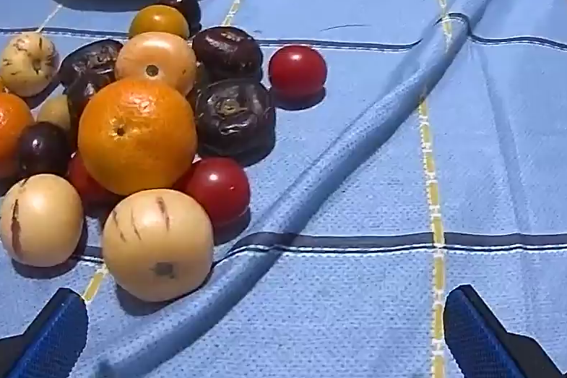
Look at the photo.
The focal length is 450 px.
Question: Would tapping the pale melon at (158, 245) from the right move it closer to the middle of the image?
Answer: No.

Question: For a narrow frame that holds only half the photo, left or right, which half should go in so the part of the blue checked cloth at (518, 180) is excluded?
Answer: Left.

